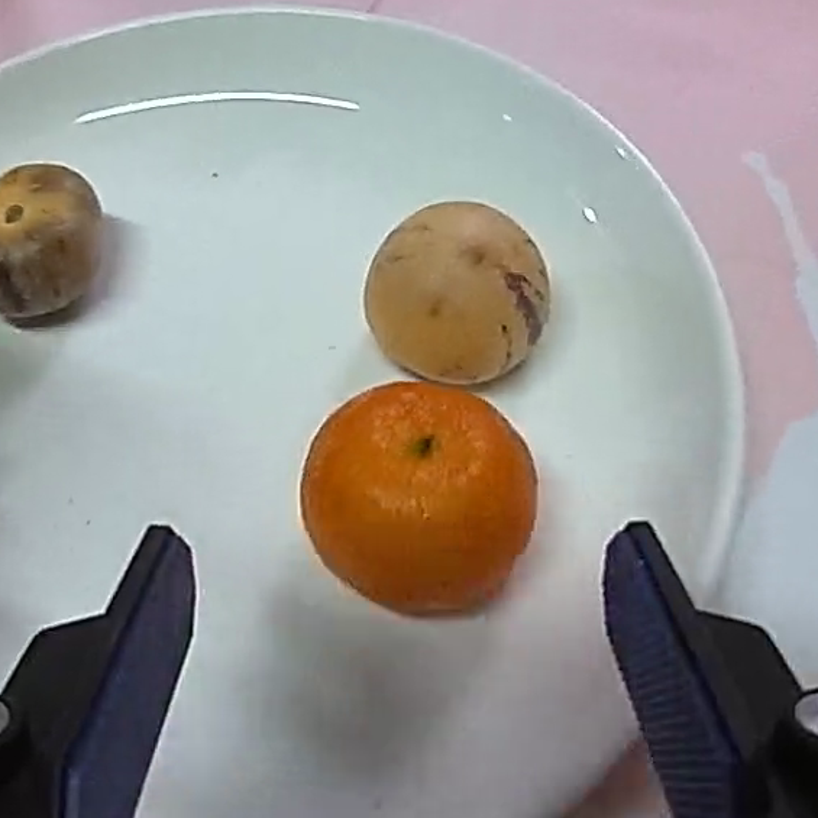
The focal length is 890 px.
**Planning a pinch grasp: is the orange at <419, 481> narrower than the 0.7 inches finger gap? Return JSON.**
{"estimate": false}

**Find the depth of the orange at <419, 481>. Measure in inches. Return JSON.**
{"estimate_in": 6.0}

